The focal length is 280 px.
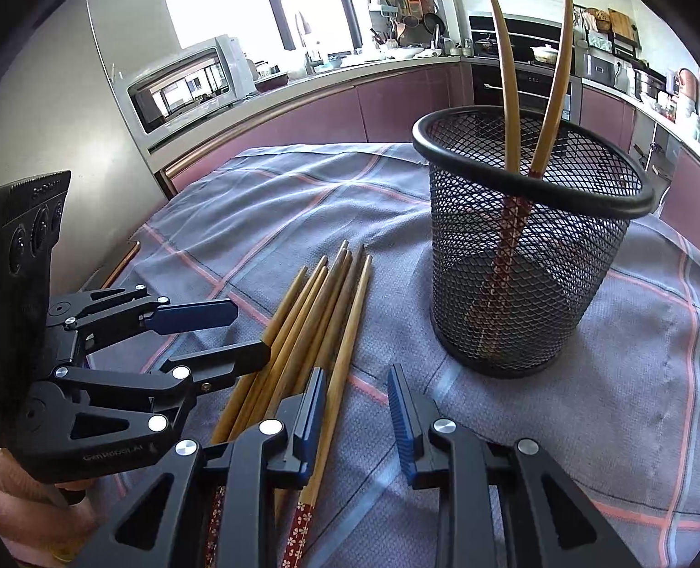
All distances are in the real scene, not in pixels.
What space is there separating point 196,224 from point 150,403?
258 mm

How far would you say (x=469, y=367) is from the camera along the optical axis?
0.397 ft

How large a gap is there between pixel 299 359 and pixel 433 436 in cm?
8.4

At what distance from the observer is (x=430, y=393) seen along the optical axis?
11.4 cm

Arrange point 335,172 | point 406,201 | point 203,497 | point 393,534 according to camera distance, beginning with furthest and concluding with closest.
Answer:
point 335,172
point 406,201
point 393,534
point 203,497

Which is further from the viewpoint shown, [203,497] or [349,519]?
[349,519]

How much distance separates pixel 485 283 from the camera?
0.088m

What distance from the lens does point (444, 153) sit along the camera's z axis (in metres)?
0.066

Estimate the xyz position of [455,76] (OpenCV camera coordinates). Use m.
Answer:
(0.766, -1.570, 1.552)

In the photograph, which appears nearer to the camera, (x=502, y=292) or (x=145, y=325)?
(x=502, y=292)

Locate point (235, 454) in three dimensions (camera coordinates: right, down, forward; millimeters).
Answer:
(-32, 46, 62)

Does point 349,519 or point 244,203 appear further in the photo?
point 244,203

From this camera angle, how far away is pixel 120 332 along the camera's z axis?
0.120m

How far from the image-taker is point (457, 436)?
0.223 feet

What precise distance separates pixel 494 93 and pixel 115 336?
2406mm

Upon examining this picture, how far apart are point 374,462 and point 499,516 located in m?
0.060

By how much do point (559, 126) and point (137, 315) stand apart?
0.238m

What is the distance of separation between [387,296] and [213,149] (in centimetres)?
61.2

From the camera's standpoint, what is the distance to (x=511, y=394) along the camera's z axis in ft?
0.343

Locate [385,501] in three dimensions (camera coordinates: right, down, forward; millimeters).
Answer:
(14, 87, 87)

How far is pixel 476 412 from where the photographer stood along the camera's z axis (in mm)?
103

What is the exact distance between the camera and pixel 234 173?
0.361 metres

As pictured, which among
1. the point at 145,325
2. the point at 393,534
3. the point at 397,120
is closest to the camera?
the point at 393,534
